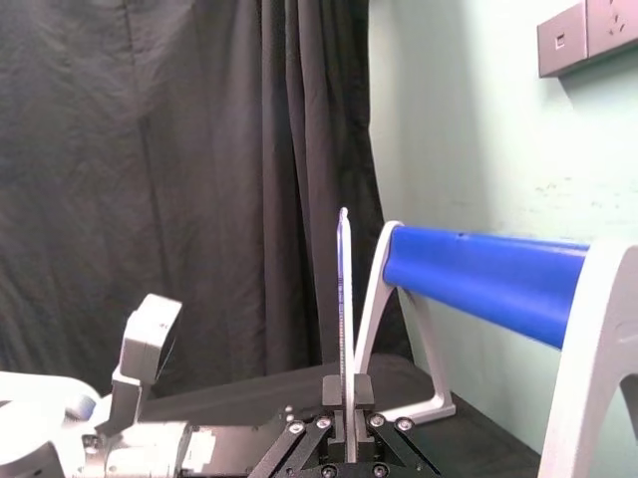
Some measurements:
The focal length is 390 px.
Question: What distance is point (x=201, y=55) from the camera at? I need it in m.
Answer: Approximately 1.100 meters.

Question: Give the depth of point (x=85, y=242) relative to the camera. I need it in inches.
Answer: Approximately 45.8 inches.

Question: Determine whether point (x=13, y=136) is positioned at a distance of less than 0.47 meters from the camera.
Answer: No.

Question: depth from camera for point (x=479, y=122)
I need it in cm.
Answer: Approximately 84.6 centimeters.

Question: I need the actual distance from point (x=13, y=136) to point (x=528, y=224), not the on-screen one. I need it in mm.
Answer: Approximately 1384 millimeters.

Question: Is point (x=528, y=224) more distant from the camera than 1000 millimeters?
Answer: No.

